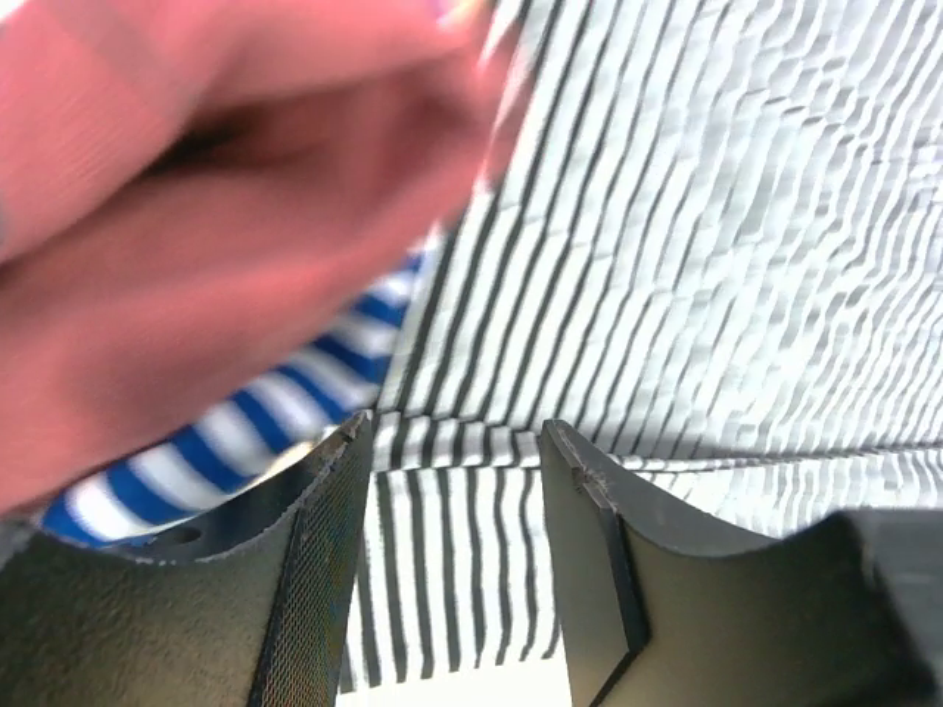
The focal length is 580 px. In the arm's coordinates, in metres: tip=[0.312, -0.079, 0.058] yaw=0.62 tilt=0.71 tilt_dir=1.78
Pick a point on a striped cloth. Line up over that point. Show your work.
Striped cloth: at (696, 276)
Where the gripper would land: (416, 381)
Offset right in the image ~ 0.109 m
Offset up in the image ~ 0.031 m
Image right, in the arm's axes = (cos(yaw), sin(yaw)) = (cos(0.62), sin(0.62)) = (0.814, 0.581)
Image up, in the arm's axes = (-sin(yaw), cos(yaw)) = (-0.581, 0.814)
Move = offset right * image right + offset up * image up = 0.109 * (0.814, 0.581) + 0.031 * (-0.581, 0.814) = (0.071, 0.089) m
Target = tip + move = (0.312, -0.079) + (0.071, 0.089) = (0.383, 0.010) m
Length of the move = sqrt(0.071**2 + 0.089**2) = 0.114 m
Lined up before moving (within 0.02 m)? 0.114 >= 0.02, so no
